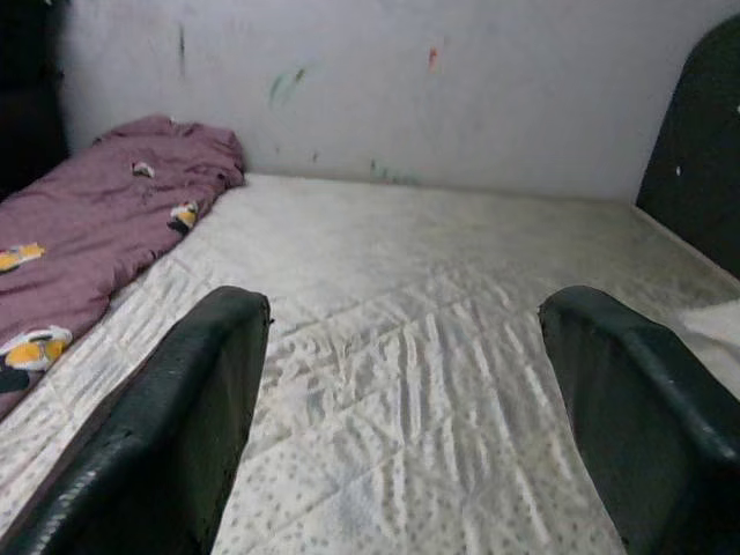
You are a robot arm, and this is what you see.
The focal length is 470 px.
the point at 357,252 depth value	101.8 cm.
distance camera to the point at 539,398	65.8 cm.
nearest pick (the point at 375,275, the point at 663,385)	The point at 663,385.
the point at 412,474 depth from viewpoint	52.9 cm.
the point at 245,468 distance to camera	52.2 cm.
